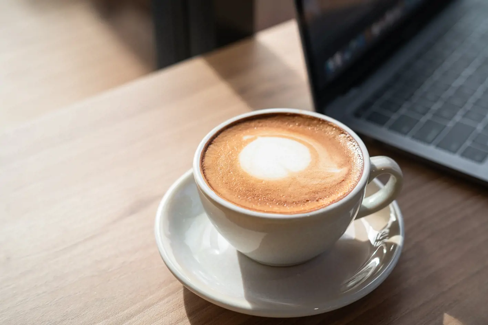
Depth estimate for the white saucer, please.
Depth: 424 millimetres.

Depth estimate for the rim of cup @ (278, 216), please.
Depth: 391 millimetres.

Depth estimate for the white coffee cup @ (299, 226), please.
Depth: 395 millimetres.

Depth estimate for the surface at (283, 173), please.
Depth: 423 millimetres.

Depth estimate for the surface at (168, 4), please.
Depth: 719 millimetres.

Depth estimate for the surface at (25, 207), please.
Depth: 492 millimetres.

